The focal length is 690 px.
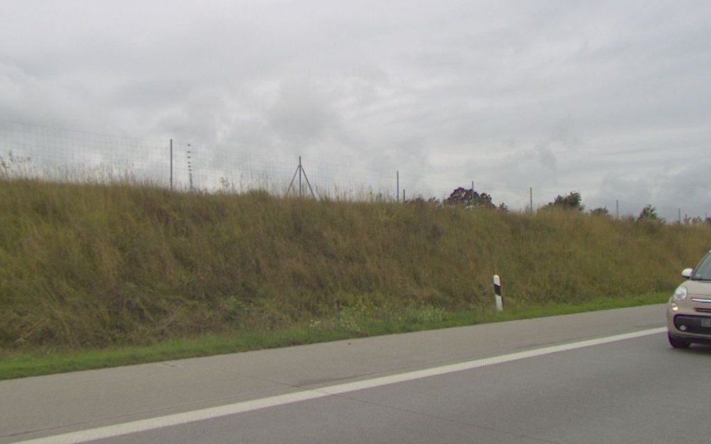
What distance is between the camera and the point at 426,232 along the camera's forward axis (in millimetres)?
24138

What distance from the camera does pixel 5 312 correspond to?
11095mm

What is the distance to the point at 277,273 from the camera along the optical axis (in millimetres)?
16963

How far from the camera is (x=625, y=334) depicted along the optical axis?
523 inches

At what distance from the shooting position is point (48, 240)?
525 inches

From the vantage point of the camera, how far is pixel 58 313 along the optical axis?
38.8 ft

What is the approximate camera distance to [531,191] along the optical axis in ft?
112

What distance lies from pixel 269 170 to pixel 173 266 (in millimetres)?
6702

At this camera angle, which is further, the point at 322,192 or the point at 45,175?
the point at 322,192

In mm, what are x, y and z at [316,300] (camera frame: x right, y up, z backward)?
(-988, -1876, -17000)

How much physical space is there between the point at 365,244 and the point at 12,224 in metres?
10.4

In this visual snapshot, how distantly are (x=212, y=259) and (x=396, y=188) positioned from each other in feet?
35.7

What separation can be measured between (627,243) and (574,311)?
730 inches

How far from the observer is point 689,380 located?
8.59 metres

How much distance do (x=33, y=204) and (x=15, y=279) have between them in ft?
9.41

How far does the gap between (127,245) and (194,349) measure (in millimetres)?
6141

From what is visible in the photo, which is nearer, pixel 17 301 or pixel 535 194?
pixel 17 301

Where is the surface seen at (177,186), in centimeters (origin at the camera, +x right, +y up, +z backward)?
(-489, 95, -1851)

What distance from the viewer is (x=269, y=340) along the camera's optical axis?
10.8 m

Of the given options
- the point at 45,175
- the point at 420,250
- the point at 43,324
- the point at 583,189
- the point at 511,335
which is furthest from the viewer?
the point at 583,189

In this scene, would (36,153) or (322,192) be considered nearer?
(36,153)

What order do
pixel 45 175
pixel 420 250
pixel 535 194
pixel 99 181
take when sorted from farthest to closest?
pixel 535 194 > pixel 420 250 > pixel 99 181 > pixel 45 175

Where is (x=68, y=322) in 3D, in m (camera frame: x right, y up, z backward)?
(-5.17, -1.73, -11.74)
